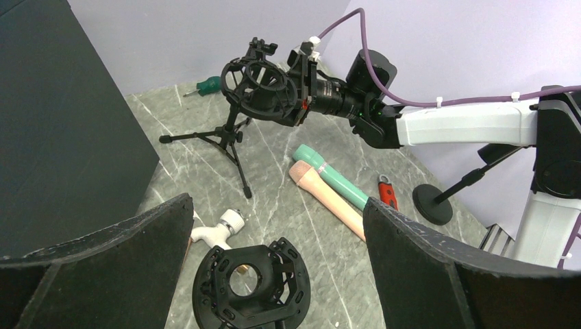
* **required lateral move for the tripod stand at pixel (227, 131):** left
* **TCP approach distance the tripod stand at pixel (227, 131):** 29.4 centimetres
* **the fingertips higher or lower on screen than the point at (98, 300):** higher
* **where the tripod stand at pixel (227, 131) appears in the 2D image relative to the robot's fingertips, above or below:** above
